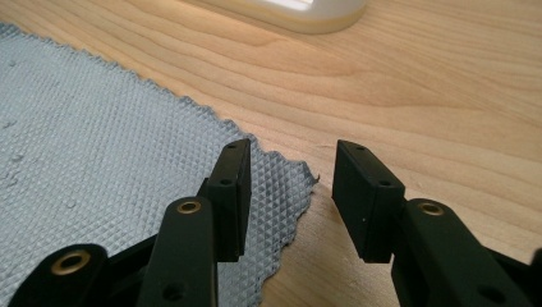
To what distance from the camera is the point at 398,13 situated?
171mm

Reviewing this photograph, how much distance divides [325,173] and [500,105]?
3.71 inches

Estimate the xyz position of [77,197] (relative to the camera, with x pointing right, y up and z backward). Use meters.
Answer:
(-0.083, -0.019, -0.118)

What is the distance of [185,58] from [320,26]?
0.079 m

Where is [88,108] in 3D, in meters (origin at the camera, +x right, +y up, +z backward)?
(-0.094, 0.023, -0.142)

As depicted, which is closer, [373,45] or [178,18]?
[373,45]

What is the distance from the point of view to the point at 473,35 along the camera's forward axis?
6.25 inches

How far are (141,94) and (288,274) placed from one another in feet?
0.377

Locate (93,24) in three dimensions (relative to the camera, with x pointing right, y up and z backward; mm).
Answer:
(-115, 84, -179)

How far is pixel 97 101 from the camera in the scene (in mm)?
144

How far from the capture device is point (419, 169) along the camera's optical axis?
0.387 ft

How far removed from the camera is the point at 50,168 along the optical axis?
4.95 inches

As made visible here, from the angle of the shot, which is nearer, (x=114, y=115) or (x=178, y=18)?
(x=114, y=115)

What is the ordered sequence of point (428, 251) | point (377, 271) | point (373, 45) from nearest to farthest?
point (428, 251)
point (377, 271)
point (373, 45)

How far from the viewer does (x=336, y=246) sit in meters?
0.104

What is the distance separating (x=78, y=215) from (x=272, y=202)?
0.080m

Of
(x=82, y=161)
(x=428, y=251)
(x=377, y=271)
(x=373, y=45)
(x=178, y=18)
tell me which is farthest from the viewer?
(x=178, y=18)

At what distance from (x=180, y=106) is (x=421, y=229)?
0.387 feet

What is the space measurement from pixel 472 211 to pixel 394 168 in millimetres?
33

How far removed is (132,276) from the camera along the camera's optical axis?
0.198 feet

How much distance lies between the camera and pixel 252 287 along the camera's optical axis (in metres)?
0.097

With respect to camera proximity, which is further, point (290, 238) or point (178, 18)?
point (178, 18)

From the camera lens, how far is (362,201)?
7.6 cm
